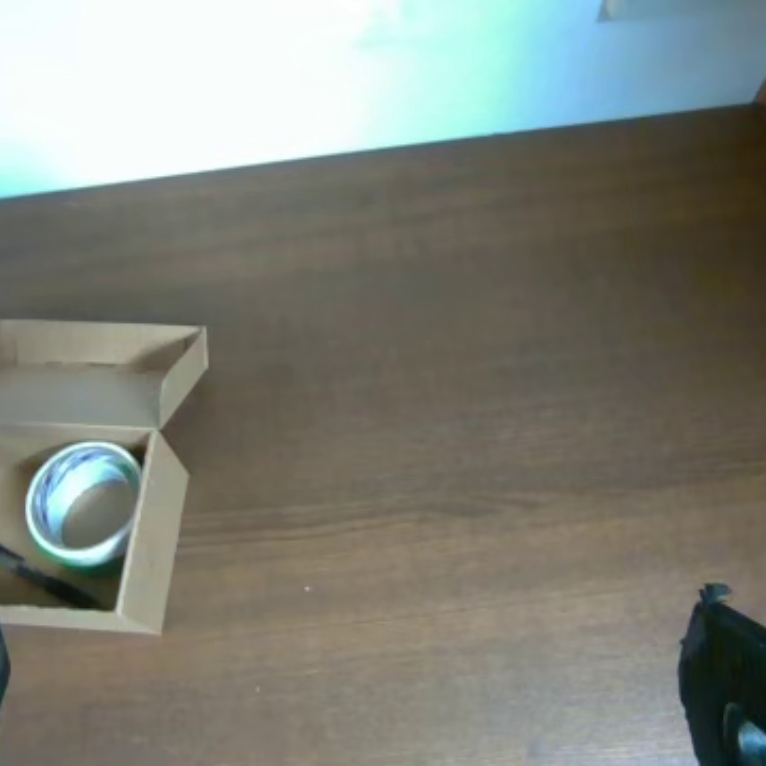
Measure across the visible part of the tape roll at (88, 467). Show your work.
Physical size ~ 9.3 cm
Edges: (82, 443), (82, 567)
Size in the image = 567 - 443 = 124 px
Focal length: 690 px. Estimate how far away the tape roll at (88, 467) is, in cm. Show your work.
Depth = focal length * physical size / size in the image = 690 * 9.3 / 124 = 51.8 cm
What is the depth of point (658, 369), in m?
0.630
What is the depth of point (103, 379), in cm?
61.0
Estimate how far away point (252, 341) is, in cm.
65.8
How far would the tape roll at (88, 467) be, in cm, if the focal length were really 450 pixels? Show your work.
Depth = focal length * physical size / size in the image = 450 * 9.3 / 124 = 33.8 cm
